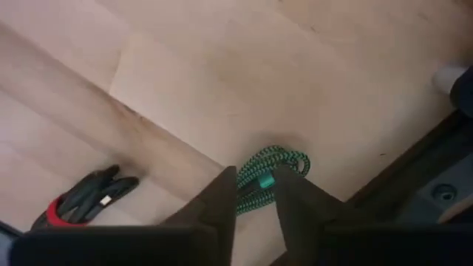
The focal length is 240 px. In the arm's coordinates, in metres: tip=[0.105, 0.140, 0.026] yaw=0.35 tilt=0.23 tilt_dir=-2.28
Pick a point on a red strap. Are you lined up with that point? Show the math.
Red strap: pixel (56, 222)
Where the gripper would land: (265, 137)
Offset right in the image ≈ -0.142 m
Offset up in the image ≈ -0.067 m
Image right, in the arm's axes = (cos(yaw), sin(yaw)) = (cos(0.35), sin(0.35)) = (0.939, 0.343)
Image up, in the arm's axes = (-sin(yaw), cos(yaw)) = (-0.343, 0.939)
Move = offset right × image right + offset up × image up = -0.142 × (0.939, 0.343) + (-0.067) × (-0.343, 0.939) = (-0.110, -0.112) m
Goal = tip + move = (0.105, 0.140) + (-0.110, -0.112) = (-0.005, 0.028) m
Length of the move = √((-0.110)² + (-0.112)²) = 0.157 m
Lined up (within 0.02 m)? 0.157 ≥ 0.02, so no
